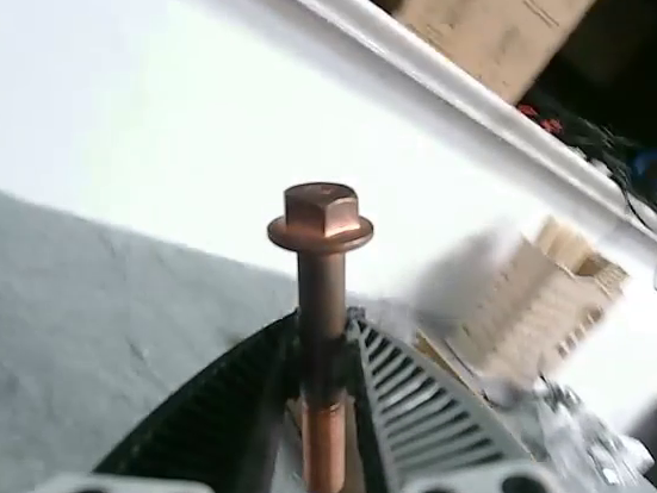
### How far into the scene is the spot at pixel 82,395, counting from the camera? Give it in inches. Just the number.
11.4

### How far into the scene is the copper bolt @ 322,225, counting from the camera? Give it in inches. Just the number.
4.0

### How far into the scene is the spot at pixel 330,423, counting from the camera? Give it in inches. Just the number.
4.7

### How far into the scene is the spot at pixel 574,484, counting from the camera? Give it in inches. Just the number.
19.8

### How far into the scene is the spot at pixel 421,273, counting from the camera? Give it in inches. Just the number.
25.9

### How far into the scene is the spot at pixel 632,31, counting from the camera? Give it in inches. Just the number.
34.4

